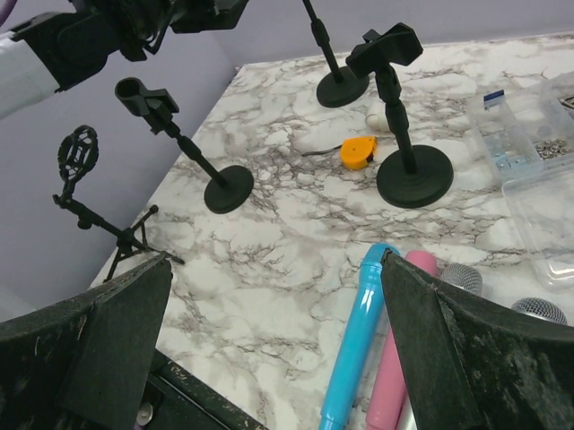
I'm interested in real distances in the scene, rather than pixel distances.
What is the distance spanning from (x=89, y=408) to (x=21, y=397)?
0.085ft

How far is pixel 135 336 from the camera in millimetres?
115

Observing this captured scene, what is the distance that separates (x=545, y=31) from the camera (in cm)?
57.2

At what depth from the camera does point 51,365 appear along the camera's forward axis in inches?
2.93

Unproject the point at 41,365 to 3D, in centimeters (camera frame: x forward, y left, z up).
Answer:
(7.2, 5.1, -3.0)

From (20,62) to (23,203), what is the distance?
0.444 meters

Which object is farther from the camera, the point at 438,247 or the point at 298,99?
the point at 298,99

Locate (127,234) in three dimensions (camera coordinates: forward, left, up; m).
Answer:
(0.661, 0.305, -0.033)

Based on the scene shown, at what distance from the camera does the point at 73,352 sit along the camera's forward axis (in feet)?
0.270

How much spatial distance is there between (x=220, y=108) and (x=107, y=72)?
26.3 cm

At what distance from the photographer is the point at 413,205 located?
0.500 meters

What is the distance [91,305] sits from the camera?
0.091 m

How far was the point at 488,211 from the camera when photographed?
454 millimetres

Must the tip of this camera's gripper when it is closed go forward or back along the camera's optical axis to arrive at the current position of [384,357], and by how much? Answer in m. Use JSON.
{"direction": "forward", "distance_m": 0.238}

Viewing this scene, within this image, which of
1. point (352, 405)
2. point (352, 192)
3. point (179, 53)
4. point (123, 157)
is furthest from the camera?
point (179, 53)

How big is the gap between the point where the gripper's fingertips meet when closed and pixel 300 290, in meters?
0.376

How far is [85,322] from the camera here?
8.7 centimetres

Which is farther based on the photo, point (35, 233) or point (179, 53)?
point (179, 53)

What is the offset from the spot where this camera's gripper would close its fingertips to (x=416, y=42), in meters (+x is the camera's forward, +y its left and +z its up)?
(0.180, -0.126, 0.184)

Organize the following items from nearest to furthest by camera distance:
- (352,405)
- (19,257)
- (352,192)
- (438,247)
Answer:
(352,405)
(438,247)
(352,192)
(19,257)

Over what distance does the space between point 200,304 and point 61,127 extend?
0.454 metres

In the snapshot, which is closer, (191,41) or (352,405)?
(352,405)

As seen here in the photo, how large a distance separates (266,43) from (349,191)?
0.523 meters

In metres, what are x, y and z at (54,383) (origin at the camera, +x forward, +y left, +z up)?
(0.075, 0.051, -0.036)

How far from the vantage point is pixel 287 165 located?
0.669m

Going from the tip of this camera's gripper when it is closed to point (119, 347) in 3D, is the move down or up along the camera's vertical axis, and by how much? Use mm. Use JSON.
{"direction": "down", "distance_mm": 19}

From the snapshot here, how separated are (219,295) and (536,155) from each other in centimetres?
48.5
